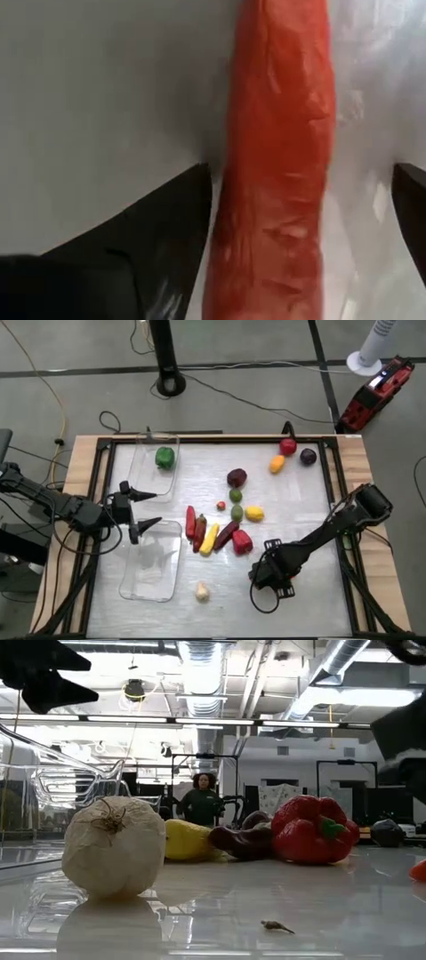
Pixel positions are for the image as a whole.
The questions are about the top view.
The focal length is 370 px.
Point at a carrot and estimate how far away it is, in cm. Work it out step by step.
Position in the image: (280, 128)
Opposite edges: (228, 114), (335, 119)
Apparent size = √((335 - 228)² + (119 - 114)²) = 107 px
Real size ≈ 2.7 cm
Distance from the camera = focal length · real size / apparent size = 370 · 2.7 / 107 = 9.3 cm
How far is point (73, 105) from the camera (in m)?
0.11
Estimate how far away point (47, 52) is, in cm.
10.3
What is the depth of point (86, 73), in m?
0.10
